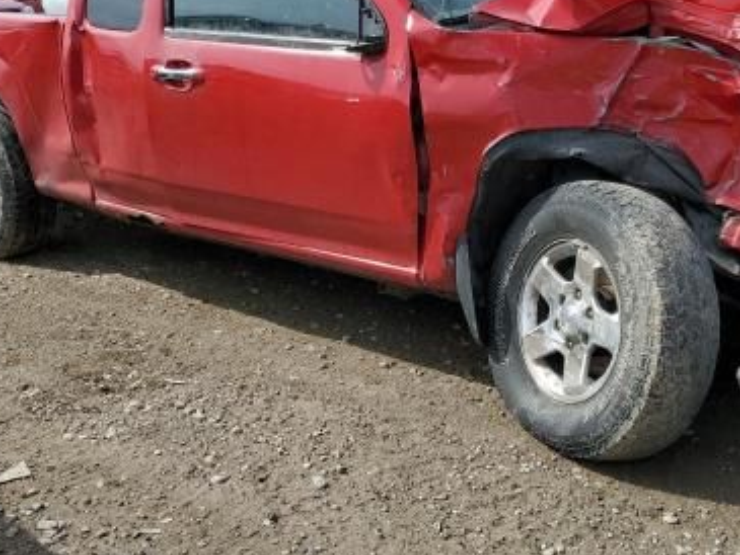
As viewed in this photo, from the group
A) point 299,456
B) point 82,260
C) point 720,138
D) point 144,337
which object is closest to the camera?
point 720,138

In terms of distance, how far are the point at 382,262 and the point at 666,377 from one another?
130 centimetres

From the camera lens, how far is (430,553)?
128 inches

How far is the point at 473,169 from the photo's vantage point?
378cm

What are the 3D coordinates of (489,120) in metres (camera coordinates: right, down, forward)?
(0.39, -0.51, 3.68)

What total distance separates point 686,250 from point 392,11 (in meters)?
1.36

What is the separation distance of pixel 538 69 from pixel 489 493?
1.33 m

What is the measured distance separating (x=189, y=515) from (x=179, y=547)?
182mm

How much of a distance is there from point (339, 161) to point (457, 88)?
0.60 m

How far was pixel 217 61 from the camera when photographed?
4.52 meters

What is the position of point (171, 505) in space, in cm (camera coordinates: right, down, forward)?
(-61, 70, 362)

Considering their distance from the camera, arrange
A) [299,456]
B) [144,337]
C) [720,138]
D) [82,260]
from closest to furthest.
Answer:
[720,138] → [299,456] → [144,337] → [82,260]

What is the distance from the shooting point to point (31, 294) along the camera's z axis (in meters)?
5.74

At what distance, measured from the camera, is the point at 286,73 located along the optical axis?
4265mm

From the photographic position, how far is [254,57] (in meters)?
4.39

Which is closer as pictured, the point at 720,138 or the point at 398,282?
the point at 720,138

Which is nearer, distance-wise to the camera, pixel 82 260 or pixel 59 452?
pixel 59 452

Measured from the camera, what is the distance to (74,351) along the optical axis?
4.94 metres

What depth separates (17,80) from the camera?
5.80 meters

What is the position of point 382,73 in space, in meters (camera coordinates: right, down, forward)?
(0.04, -0.71, 3.95)

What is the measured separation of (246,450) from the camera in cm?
392

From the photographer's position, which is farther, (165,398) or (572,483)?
(165,398)

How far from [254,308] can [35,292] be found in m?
1.24
